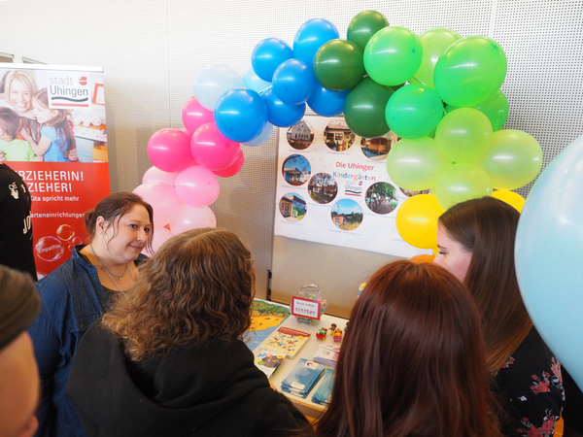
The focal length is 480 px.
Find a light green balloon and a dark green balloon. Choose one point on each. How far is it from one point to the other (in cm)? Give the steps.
Light green balloon: pixel (512, 159), depth ~ 176.9 cm
Dark green balloon: pixel (367, 109), depth ~ 183.6 cm
Offset in the image plane ~ 56.4 cm
Depth offset = 183.6 - 176.9 = 6.7 cm
Total distance = sqrt(offset in the image plane**2 + depth offset**2) = sqrt(56.4**2 + 6.7**2) = 56.8 cm
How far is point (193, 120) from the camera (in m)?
2.38
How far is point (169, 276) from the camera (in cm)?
121.7
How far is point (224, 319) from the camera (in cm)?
122.3
